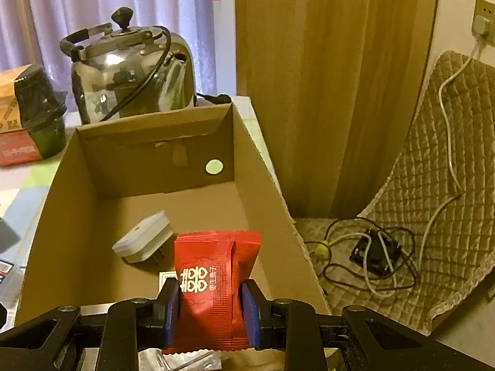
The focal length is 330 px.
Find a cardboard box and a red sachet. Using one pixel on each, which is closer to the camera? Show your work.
Cardboard box: pixel (53, 221), depth ~ 29.3 cm
Red sachet: pixel (215, 291), depth ~ 13.5 cm
Depths: 13.5 < 29.3
Answer: red sachet
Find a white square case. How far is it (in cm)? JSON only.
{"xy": [144, 243], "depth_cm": 34.4}
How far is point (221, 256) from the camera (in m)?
0.14
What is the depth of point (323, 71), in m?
0.67
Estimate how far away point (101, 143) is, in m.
0.41
